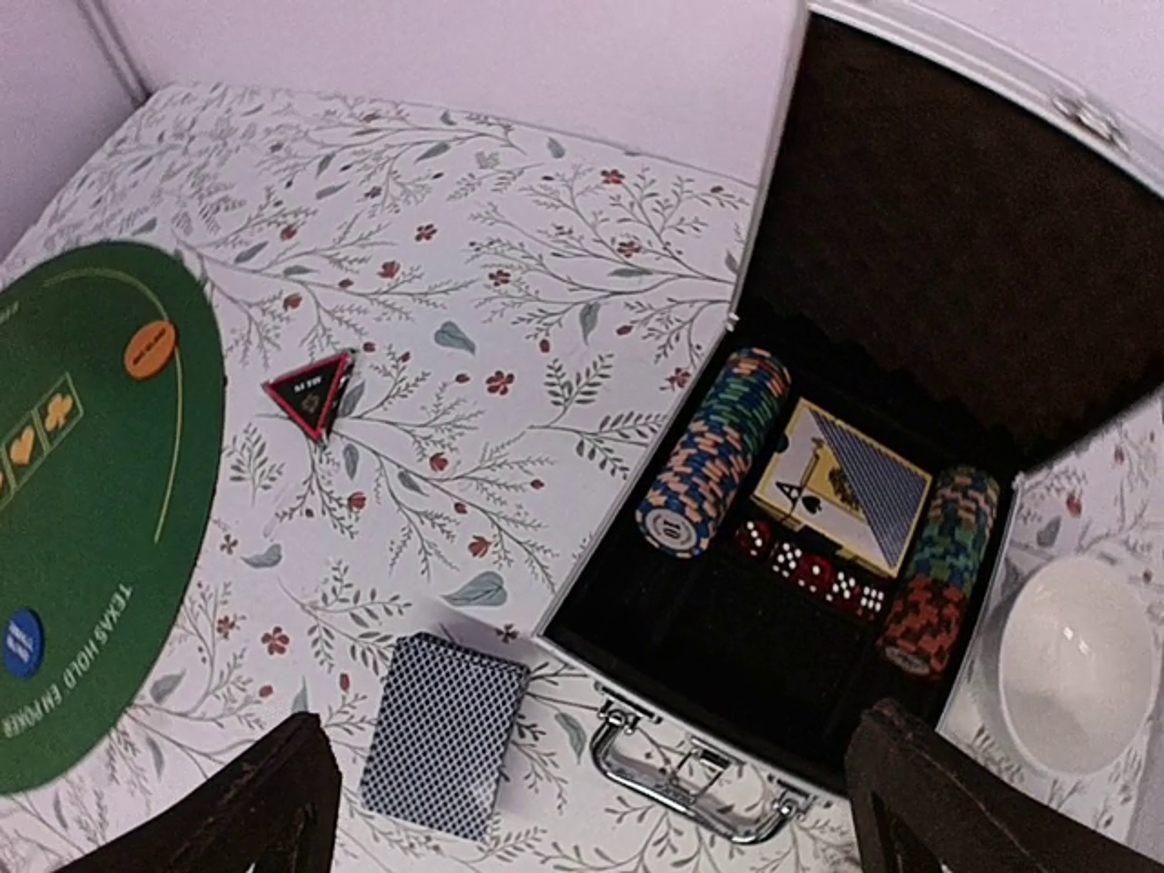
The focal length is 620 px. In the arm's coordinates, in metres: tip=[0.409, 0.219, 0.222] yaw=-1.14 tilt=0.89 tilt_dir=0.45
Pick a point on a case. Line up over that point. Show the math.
Case: at (952, 282)
Going straight down, the gripper lands at: (600, 727)
Gap right in the image ~ 0.161 m
Gap up in the image ~ 0.166 m
Image right, in the arm's axes = (cos(yaw), sin(yaw)) = (cos(-1.14), sin(-1.14)) = (0.418, -0.909)
Image up, in the arm's axes = (-sin(yaw), cos(yaw)) = (0.909, 0.418)
Move = gap right * image right + gap up * image up = 0.161 * (0.418, -0.909) + 0.166 * (0.909, 0.418) = (0.218, -0.077) m
Goal = tip + move = (0.409, 0.219) + (0.218, -0.077) = (0.627, 0.142) m
Distance to move = sqrt(0.218**2 + (-0.077)**2) = 0.231 m
Lined up before the move (within 0.02 m)? 0.231 >= 0.02, so no
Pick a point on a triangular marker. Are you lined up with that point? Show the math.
Triangular marker: at (310, 391)
Going straight down, the gripper lands at: (600, 727)
Gap right in the image ~ -0.174 m
Gap up in the image ~ 0.188 m
Image right, in the arm's axes = (cos(yaw), sin(yaw)) = (cos(-1.14), sin(-1.14)) = (0.418, -0.909)
Image up, in the arm's axes = (-sin(yaw), cos(yaw)) = (0.909, 0.418)
Move = gap right * image right + gap up * image up = -0.174 * (0.418, -0.909) + 0.188 * (0.909, 0.418) = (0.098, 0.237) m
Goal = tip + move = (0.409, 0.219) + (0.098, 0.237) = (0.507, 0.456) m
Distance to move = sqrt(0.098**2 + 0.237**2) = 0.256 m
Lined up (within 0.02 m)? 0.256 >= 0.02, so no
